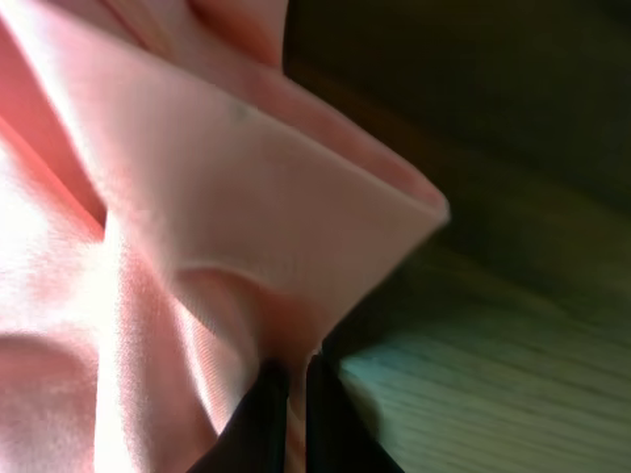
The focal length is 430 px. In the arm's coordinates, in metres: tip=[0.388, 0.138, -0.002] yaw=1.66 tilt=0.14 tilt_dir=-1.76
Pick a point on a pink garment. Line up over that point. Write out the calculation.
Pink garment: at (149, 217)
Spot straight below the gripper: (298, 374)
Gap right in the image ≈ -0.031 m
Gap up in the image ≈ 0.038 m
Image right, in the arm's axes = (cos(yaw), sin(yaw)) = (cos(1.66), sin(1.66)) = (-0.089, 0.996)
Image up, in the arm's axes = (-sin(yaw), cos(yaw)) = (-0.996, -0.089)
Move = gap right × image right + gap up × image up = -0.031 × (-0.089, 0.996) + 0.038 × (-0.996, -0.089) = (-0.035, -0.034) m
New position = tip + move = (0.388, 0.138) + (-0.035, -0.034) = (0.353, 0.104) m
Length of the move = √((-0.035)² + (-0.034)²) = 0.049 m
Lined up to begin with (within 0.02 m)? 0.049 ≥ 0.02, so no
